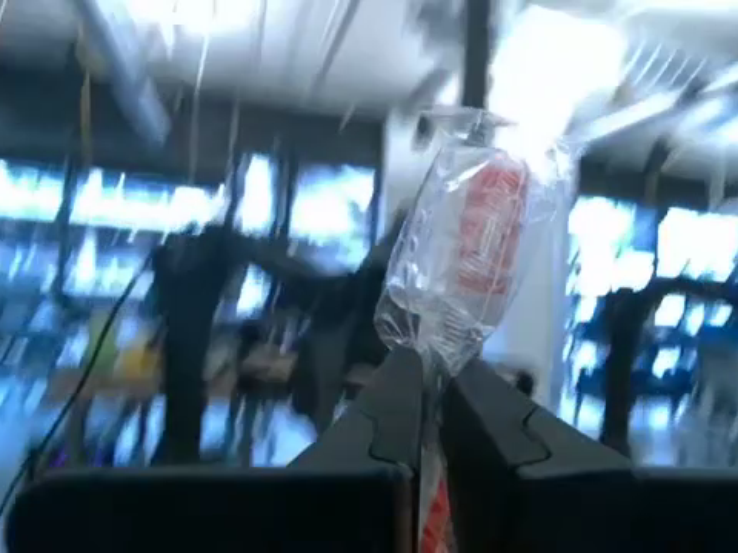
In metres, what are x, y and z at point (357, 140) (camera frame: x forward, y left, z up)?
(4.066, 0.092, 1.106)

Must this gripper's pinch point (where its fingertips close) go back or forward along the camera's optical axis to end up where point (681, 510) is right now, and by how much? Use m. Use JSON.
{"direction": "back", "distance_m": 0.075}

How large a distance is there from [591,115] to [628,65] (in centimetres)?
43.9

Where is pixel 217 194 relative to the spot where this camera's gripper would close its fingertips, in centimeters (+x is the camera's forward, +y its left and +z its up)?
(379.9, 118.6, 65.8)

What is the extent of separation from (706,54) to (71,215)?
4474mm

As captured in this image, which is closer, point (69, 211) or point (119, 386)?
point (119, 386)

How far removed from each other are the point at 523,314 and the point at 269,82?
277.0 cm

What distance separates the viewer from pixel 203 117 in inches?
155.08

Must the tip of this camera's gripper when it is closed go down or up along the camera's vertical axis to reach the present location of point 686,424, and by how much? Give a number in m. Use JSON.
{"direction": "down", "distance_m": 1.108}

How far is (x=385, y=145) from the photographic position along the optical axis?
13.379 ft

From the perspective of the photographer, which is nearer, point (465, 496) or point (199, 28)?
point (465, 496)

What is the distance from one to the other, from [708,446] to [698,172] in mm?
2299

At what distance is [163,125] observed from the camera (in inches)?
153.66

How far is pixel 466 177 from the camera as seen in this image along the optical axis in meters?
0.099

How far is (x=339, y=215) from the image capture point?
3.990 m

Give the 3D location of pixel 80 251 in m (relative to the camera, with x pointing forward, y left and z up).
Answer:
(3.761, 2.142, 0.188)

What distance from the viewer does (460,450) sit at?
0.255ft

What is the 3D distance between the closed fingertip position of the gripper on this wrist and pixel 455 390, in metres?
0.028

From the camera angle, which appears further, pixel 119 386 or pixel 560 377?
pixel 560 377

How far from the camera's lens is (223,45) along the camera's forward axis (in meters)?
3.676

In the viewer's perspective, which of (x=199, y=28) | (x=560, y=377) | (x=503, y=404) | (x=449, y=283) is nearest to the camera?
(x=503, y=404)

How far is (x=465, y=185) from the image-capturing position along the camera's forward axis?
3.88 inches

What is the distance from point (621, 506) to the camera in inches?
1.41

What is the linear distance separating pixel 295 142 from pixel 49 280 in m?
2.097

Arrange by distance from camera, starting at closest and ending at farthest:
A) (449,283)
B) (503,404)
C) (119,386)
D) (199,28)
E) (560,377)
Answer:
(503,404)
(449,283)
(119,386)
(199,28)
(560,377)

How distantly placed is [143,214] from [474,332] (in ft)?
13.639

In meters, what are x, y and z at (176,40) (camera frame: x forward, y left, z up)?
(3.662, 1.401, 1.715)
